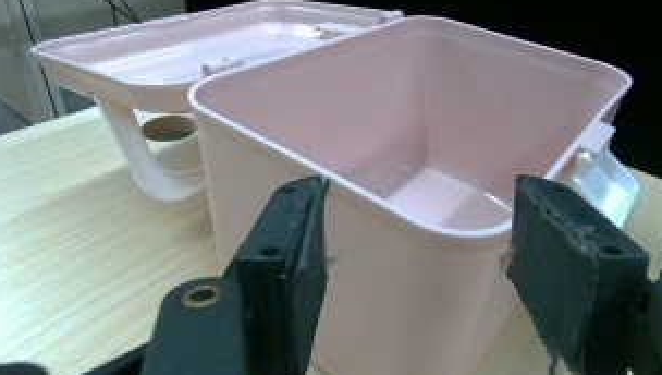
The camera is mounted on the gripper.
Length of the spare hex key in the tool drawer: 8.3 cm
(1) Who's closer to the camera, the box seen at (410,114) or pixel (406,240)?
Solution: Pixel (406,240).
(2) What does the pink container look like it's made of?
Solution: It looks like it's made of smooth molded plastic.
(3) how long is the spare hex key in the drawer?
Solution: The spare hex key is 8.3 cm long.
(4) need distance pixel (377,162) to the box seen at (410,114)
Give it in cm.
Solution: Approx. 4.9 centimetres.
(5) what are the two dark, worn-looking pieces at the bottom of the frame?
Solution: Gripper fingers
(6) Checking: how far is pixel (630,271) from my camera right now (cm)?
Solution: Approx. 6.5 centimetres.
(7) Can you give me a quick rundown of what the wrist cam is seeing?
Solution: An open, empty pale pink bin sits on a light wood-grain table, with its lid swung back on the far side. Two dark gripper fingers are in the foreground, in front of the bin. The background is mostly dark, with a greyish area at the upper left.
